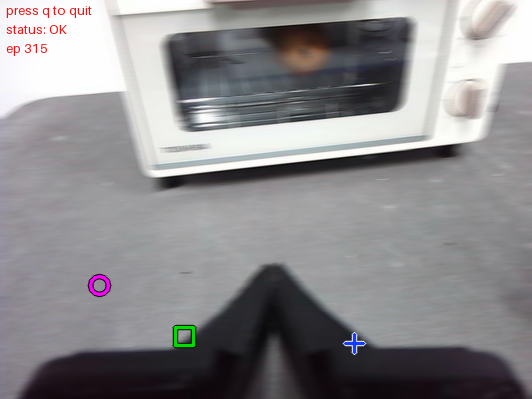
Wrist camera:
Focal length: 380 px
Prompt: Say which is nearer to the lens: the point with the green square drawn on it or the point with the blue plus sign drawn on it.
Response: Should be the point with the blue plus sign drawn on it.

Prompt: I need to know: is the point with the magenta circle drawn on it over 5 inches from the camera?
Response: Yes.

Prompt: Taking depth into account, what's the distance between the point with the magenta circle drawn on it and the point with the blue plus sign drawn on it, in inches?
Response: ~10.3 inches

